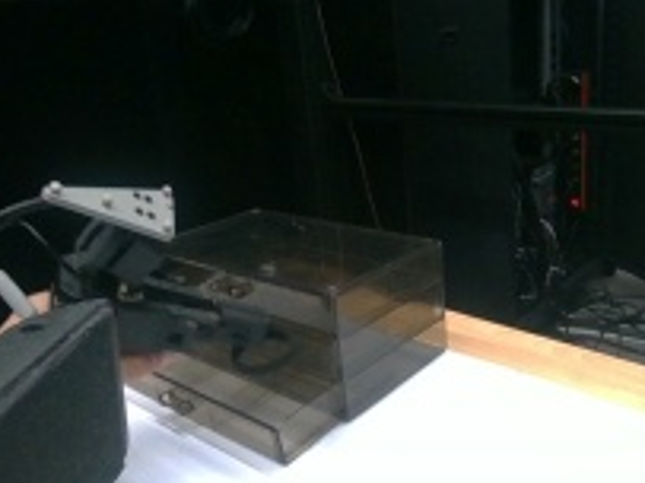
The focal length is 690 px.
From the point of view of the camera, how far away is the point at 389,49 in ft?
4.945

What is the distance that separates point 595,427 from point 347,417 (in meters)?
0.174

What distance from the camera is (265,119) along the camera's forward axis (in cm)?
155.5

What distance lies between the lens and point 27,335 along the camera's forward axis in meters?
0.086

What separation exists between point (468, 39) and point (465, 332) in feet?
3.771

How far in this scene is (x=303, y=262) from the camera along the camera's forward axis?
0.636m

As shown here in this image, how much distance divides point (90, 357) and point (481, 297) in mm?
1785

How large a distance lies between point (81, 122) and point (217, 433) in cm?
92.2

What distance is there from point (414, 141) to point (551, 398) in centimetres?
134.7

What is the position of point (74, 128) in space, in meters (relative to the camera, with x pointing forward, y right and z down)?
(1.268, -0.439, -0.199)

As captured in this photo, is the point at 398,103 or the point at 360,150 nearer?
the point at 398,103

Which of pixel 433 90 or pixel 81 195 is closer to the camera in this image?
pixel 81 195

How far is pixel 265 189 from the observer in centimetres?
158.2

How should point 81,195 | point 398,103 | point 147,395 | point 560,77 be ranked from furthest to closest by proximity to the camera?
point 560,77 → point 398,103 → point 147,395 → point 81,195

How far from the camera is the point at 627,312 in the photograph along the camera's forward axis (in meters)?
1.982

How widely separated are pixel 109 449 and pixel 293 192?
155.6 cm

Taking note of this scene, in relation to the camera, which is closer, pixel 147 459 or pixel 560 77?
pixel 147 459

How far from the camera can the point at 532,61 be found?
1.899 m

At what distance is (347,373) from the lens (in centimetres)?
49.0

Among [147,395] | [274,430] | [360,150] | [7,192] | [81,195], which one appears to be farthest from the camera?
[360,150]

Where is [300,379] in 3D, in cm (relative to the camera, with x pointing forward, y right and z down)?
(51.6, -1.6, 10.4)

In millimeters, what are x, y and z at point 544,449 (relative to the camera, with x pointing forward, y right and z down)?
(443, 148, 138)

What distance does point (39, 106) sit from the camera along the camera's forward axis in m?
1.221
